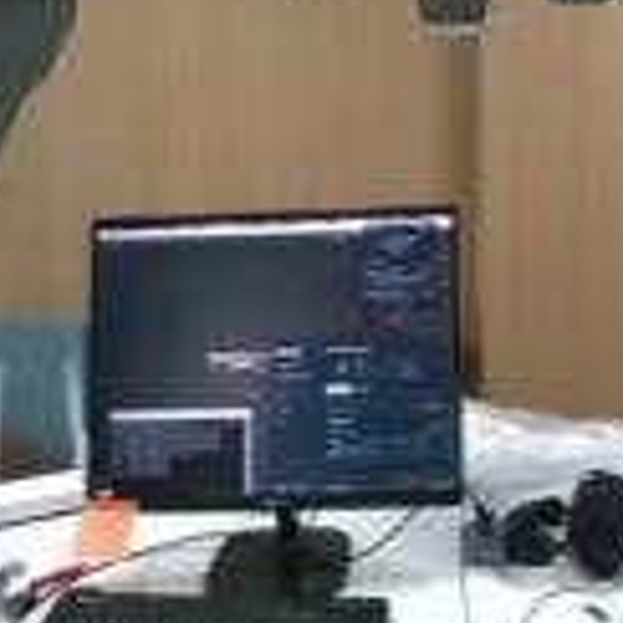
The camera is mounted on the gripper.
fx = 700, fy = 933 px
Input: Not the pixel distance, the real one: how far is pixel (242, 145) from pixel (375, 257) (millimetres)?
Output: 1887mm
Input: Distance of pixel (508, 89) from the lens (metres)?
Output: 2.601m
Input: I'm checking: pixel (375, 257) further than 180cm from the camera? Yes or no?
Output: no
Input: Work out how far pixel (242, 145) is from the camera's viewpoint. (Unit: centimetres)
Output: 283.8cm
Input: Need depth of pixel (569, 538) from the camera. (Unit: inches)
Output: 39.1in
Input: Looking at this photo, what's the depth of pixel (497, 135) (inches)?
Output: 102.9in
